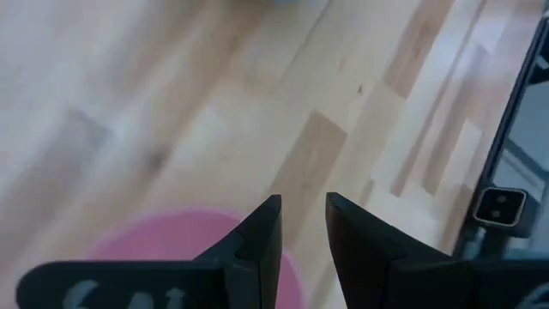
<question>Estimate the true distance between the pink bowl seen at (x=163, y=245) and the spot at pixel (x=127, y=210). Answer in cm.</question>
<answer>3.9 centimeters</answer>
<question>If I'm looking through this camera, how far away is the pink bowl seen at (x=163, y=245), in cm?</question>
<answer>22.3 centimeters</answer>
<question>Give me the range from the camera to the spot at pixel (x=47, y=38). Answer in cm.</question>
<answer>20.4 centimeters</answer>
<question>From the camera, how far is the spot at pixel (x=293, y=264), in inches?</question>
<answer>10.2 inches</answer>
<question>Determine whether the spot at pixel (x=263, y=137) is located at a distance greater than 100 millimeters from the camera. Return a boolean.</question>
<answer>true</answer>
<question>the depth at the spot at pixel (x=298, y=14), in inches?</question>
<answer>10.8 inches</answer>
